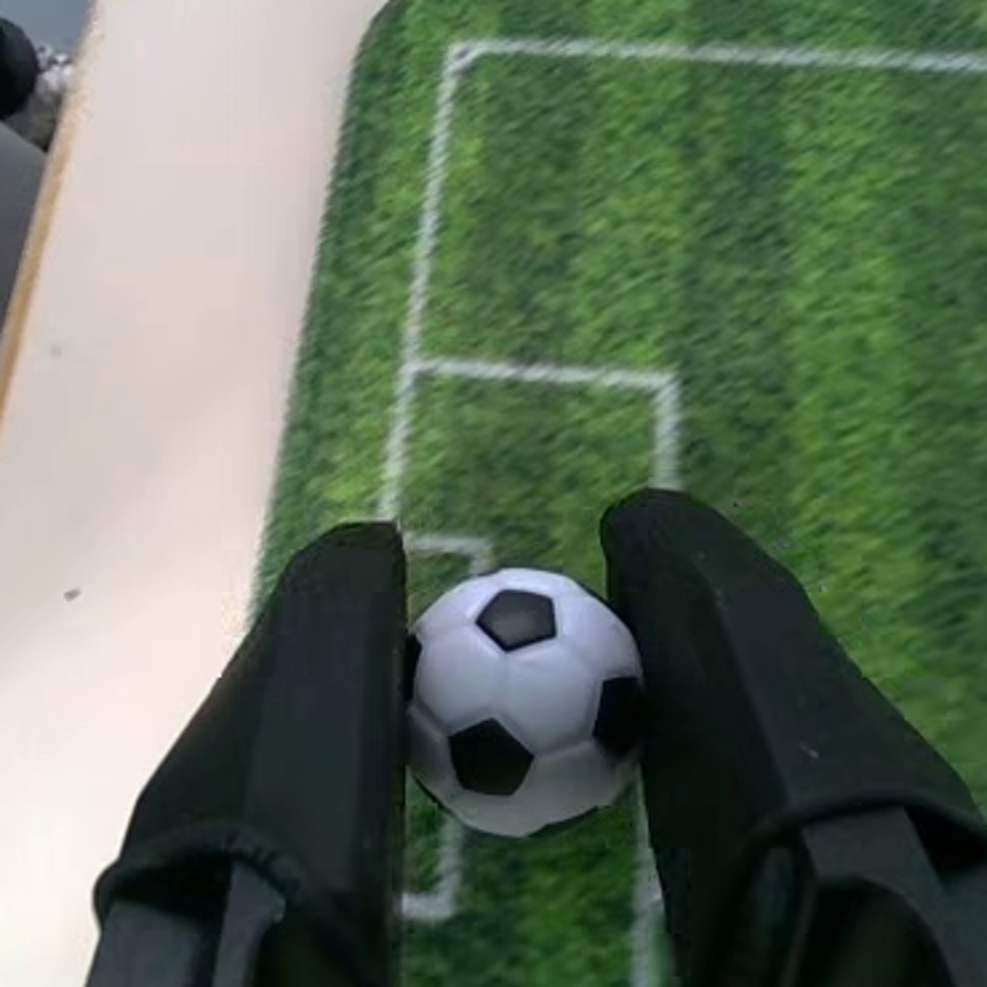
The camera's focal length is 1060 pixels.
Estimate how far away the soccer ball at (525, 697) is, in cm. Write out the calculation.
True size ≈ 2.1 cm
Edges: (525, 569), (525, 836)
Size in pixels = 836 − 569 = 267 px
Distance from the camera = focal length × true size ÷ size in pixels = 1060 × 2.1 ÷ 267 = 8.3 cm
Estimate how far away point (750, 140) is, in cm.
12.9
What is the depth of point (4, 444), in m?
0.13
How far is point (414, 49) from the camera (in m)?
0.14
